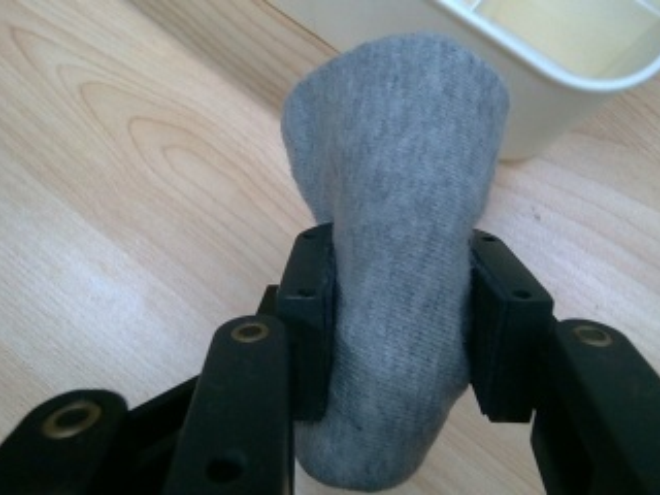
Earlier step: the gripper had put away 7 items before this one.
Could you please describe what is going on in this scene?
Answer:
A black two-jawed gripper is holding a bundled piece of soft grey fabric that looks like a rolled sock. Below it is a light wooden surface, and part of a pale, open container with rounded corners is visible at the top right.
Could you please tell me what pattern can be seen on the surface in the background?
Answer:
Curved wood grain
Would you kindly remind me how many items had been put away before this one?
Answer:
7 items had been put away before this one.
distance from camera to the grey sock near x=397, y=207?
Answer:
approximately 80 mm
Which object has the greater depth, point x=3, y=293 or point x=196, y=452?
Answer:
point x=3, y=293
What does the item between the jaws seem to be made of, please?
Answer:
Soft knitted fabric
